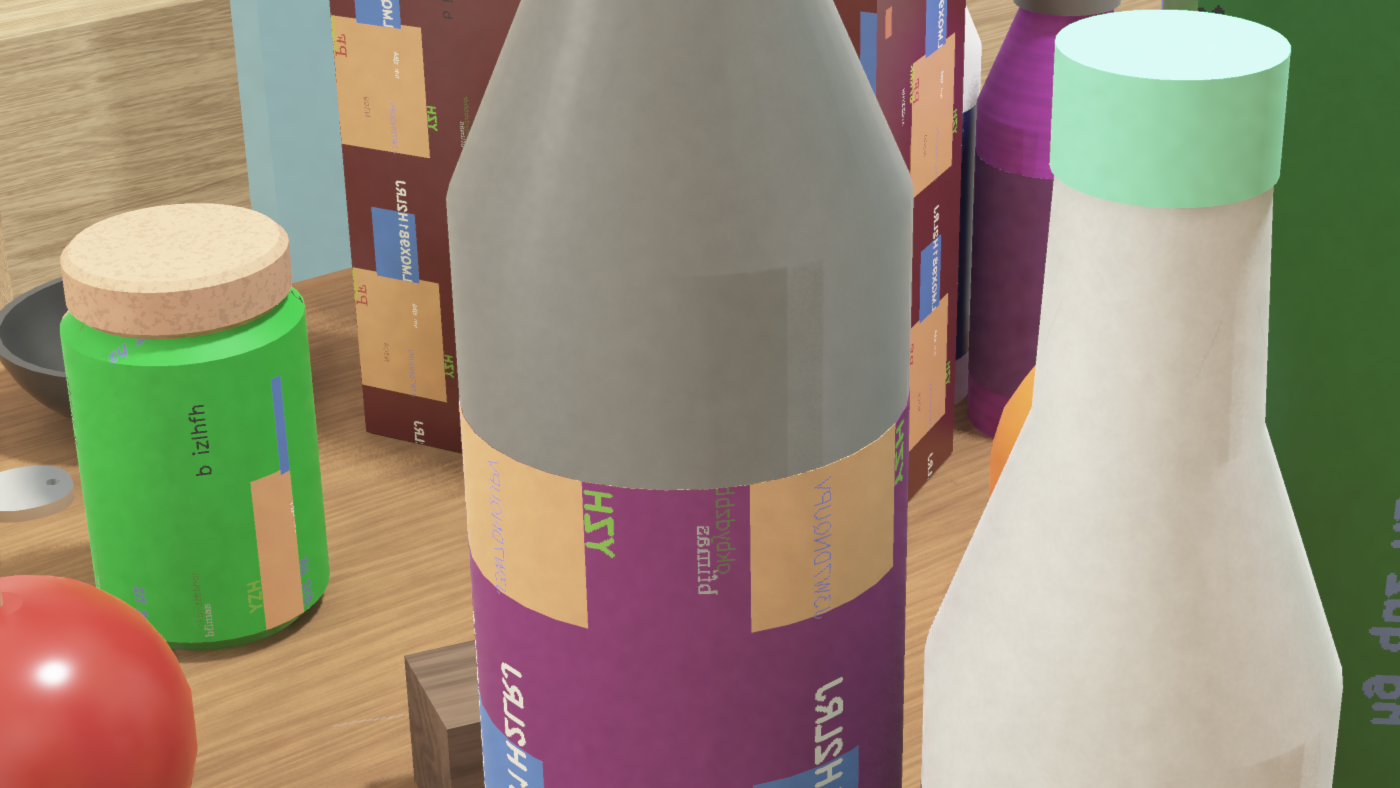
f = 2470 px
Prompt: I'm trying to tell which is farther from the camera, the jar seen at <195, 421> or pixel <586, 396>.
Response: jar seen at <195, 421>

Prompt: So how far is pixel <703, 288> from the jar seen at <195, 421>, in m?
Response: 0.260

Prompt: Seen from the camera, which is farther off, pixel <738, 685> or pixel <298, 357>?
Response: pixel <298, 357>

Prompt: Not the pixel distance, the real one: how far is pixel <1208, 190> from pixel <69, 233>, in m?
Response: 2.250

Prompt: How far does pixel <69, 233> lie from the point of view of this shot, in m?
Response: 2.450

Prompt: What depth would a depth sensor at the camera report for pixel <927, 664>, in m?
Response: 0.359

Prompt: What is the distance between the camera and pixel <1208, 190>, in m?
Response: 0.313

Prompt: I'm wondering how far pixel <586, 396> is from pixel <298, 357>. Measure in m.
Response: 0.248

